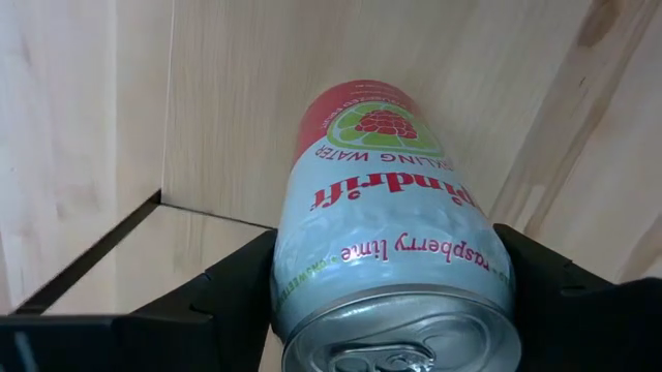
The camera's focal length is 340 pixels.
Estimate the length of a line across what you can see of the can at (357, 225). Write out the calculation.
True size: about 5.4 cm
Endpoints: (279, 225), (491, 225)
Apparent size = 491 - 279 = 212 px
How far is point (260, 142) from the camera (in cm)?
19.1
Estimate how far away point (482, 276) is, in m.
0.070
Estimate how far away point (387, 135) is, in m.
0.104
